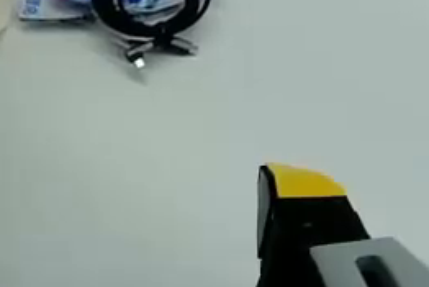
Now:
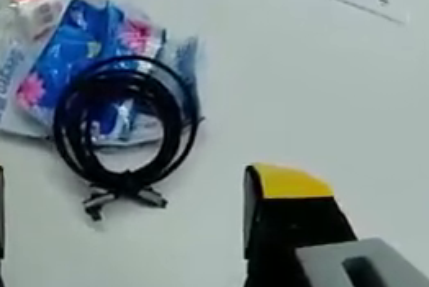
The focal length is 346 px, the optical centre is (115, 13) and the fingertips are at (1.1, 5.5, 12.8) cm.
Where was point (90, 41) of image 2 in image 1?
out of view
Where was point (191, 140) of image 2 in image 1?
out of view
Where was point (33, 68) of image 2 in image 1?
out of view
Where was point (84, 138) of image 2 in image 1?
[118, 7]
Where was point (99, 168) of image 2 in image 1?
[135, 23]
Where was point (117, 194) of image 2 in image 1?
[154, 42]
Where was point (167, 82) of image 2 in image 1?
out of view
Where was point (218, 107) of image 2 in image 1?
out of view
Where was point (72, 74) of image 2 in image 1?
out of view
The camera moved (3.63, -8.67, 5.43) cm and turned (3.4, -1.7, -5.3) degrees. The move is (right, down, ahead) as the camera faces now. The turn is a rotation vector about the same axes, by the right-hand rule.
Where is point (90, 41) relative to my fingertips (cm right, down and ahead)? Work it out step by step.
In image 1: out of view, so can't triangulate
Estimated depth ≈ 33.7 cm
Right of the camera = (x - centre x) * depth / focal length = (90 - 115) * 33.7 / 346 = -2.4 cm
Down from the camera = (y - centre y) * depth / focal length = (41 - 13) * 33.7 / 346 = 2.7 cm
Offset = (right, down, depth) - fingertips = (-2.4, 2.7, 33.7) - (1.1, 5.5, 12.8) = (-3.5, -2.8, 20.9) cm
If I closed now, would that point be between the fingertips? no
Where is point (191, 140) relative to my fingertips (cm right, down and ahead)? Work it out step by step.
In image 1: out of view, so can't triangulate
Estimated depth ≈ 24.3 cm
Right of the camera ≈ 5.7 cm
Down from the camera ≈ 9.5 cm
Offset = (right, down, depth) - fingertips = (5.7, 9.5, 24.3) - (1.1, 5.5, 12.8) = (4.6, 4.0, 11.5) cm
If I closed now, would that point be between the fingertips? no
